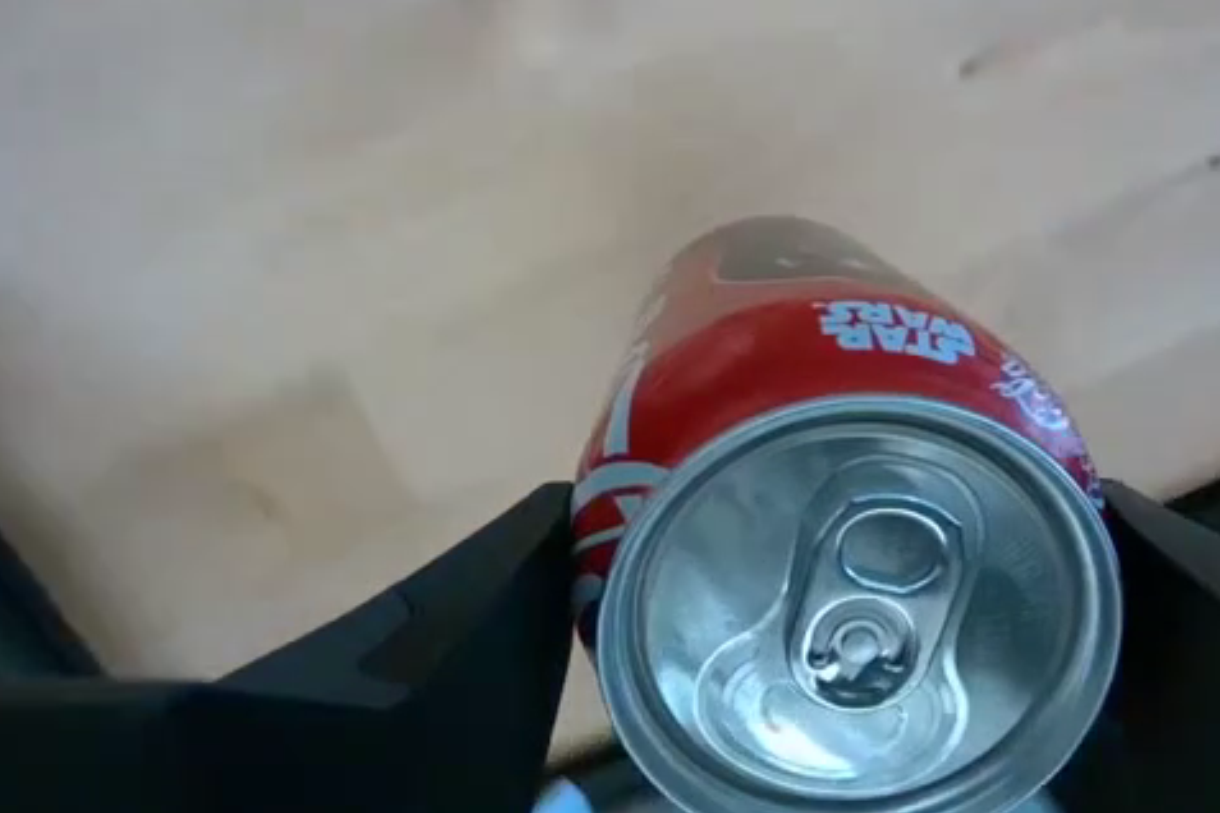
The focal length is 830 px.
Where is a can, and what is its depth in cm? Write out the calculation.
Position in the image: (847, 596)
Opposite edges: (574, 520), (1101, 520)
Apparent size = 1101 - 574 = 527 px
Physical size ≈ 5.3 cm
Distance from the camera = focal length · physical size / apparent size = 830 · 5.3 / 527 = 8.3 cm
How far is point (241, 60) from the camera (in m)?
0.205
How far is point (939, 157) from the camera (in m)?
0.225
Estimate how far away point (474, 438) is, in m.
0.236
